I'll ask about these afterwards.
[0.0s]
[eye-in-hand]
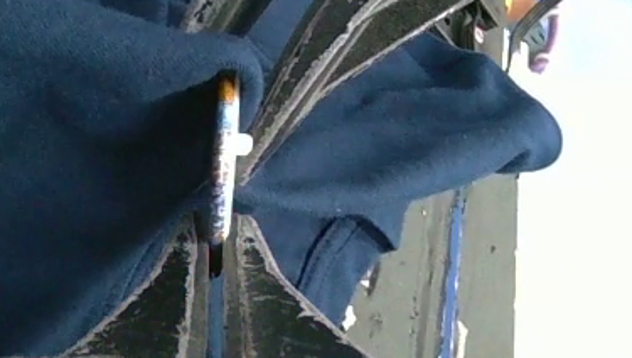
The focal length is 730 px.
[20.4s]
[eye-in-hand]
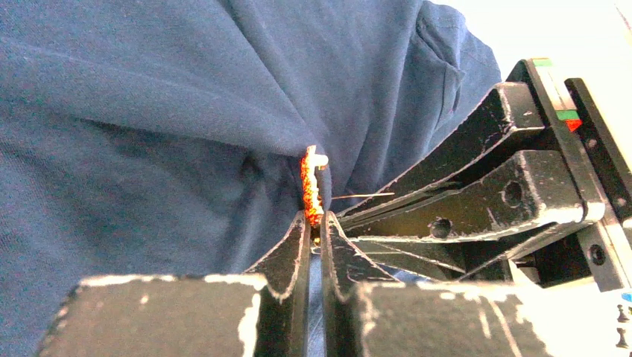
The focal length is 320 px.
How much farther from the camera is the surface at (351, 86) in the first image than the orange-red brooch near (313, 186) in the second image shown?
5.0 in.
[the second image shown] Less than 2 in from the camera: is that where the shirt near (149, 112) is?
No.
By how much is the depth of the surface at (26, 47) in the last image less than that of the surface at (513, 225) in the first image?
10.0 in.
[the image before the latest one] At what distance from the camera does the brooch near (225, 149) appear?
Approximately 5.2 in.
